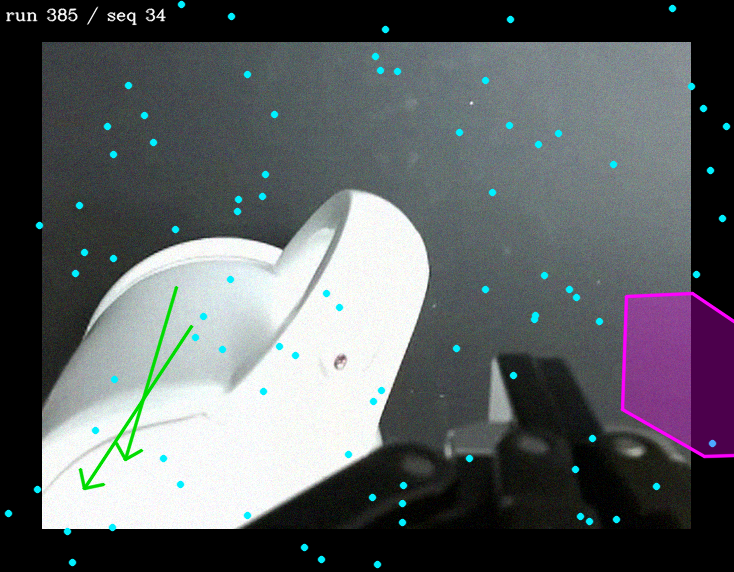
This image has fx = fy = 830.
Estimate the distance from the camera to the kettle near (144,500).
It's 23.0 cm away.
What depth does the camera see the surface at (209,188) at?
Looks like 39.0 cm.
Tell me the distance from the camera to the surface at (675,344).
Roughly 44.1 cm.
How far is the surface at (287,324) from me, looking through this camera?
23.8 cm.
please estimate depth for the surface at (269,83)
38.1 cm, roughly.
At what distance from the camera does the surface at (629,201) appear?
It's roughly 41.6 cm from the lens.
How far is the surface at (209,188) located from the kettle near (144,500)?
approx 19.1 cm
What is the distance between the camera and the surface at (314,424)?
It's about 23.0 cm away.
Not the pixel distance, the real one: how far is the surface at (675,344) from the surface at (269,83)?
Just about 25.0 cm.
